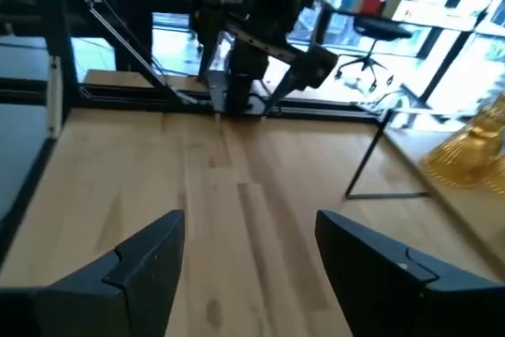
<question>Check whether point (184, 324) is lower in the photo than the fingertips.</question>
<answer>yes</answer>
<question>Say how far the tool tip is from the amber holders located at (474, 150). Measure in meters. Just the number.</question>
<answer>0.396</answer>
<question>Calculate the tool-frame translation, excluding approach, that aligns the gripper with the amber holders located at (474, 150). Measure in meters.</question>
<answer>right: 0.294, down: 0.051</answer>
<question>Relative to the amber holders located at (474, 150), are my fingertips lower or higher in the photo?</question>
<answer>lower</answer>
